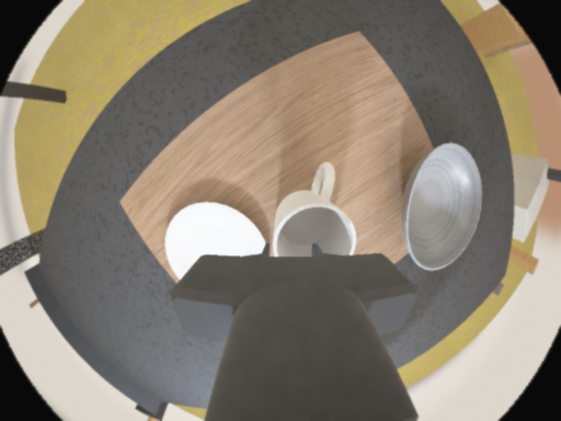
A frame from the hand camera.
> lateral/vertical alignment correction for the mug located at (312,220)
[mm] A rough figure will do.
31 to the right / 12 up
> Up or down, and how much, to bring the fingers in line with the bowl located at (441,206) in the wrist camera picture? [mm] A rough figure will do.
32 up
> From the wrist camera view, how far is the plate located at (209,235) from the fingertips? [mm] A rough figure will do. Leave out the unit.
125
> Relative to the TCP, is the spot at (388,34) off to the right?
Yep
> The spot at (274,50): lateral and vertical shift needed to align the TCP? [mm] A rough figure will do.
19 to the left / 247 up
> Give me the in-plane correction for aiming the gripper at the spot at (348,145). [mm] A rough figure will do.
78 to the right / 111 up
